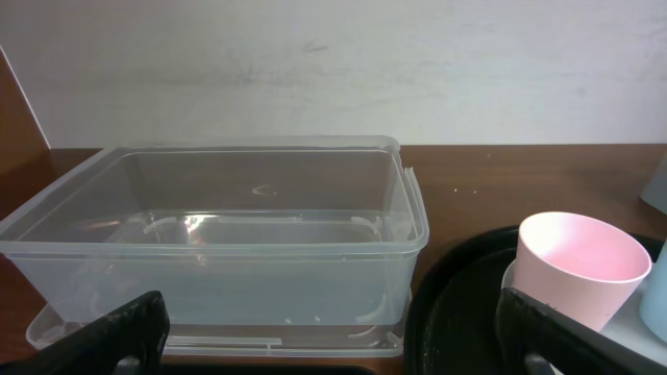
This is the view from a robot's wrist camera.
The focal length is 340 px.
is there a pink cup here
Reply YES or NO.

YES

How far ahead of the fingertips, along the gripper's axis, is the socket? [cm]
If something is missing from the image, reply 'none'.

none

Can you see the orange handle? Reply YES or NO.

NO

